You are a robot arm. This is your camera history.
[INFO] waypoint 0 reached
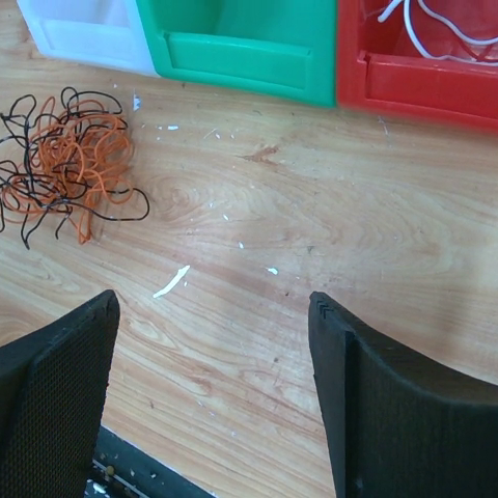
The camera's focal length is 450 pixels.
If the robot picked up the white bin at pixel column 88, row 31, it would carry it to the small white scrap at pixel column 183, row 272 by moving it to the right in the frame.
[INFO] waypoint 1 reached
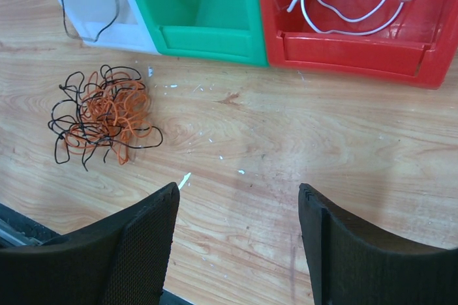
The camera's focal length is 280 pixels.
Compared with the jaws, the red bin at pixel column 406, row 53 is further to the right in the image.
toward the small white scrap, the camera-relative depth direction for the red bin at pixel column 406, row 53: farther
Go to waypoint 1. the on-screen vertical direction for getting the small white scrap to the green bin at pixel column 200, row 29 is up
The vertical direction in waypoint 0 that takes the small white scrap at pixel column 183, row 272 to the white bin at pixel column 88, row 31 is up.
